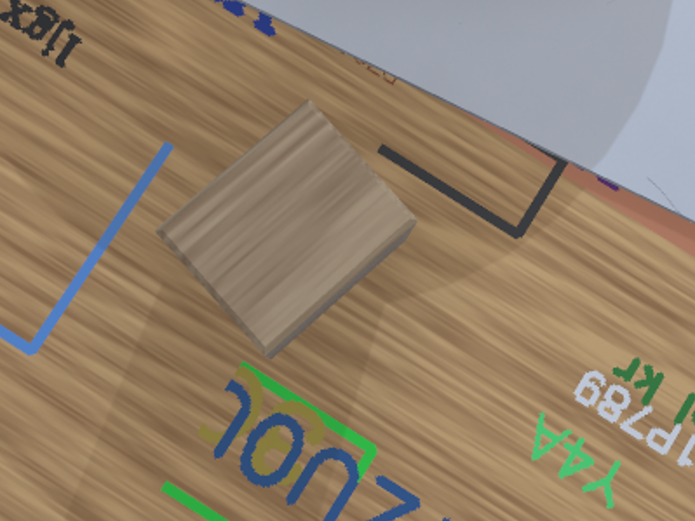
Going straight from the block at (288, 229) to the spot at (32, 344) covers 0.073 m.
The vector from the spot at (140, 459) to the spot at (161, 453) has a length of 0.005 m.
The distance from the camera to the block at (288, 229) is 0.236 m.
